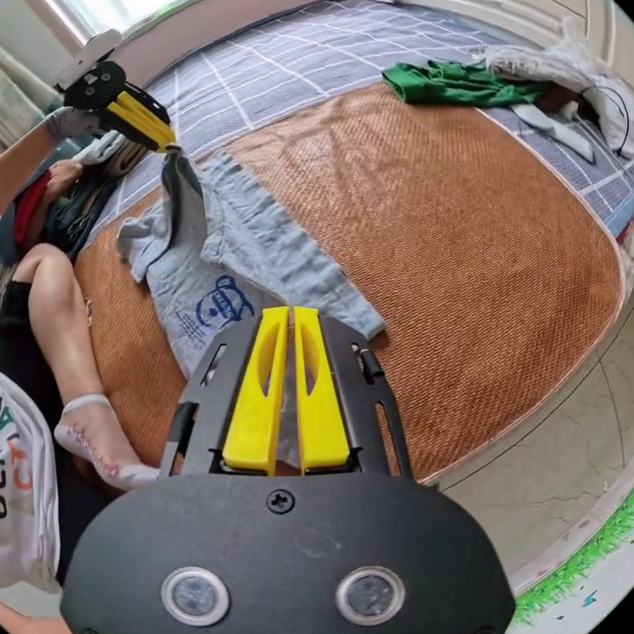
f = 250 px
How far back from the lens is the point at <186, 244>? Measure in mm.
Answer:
385
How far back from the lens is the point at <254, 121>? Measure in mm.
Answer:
510
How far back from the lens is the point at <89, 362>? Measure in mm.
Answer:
369
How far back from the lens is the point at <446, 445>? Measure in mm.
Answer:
245
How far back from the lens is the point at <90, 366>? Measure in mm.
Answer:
366
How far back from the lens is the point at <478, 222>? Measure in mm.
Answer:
317
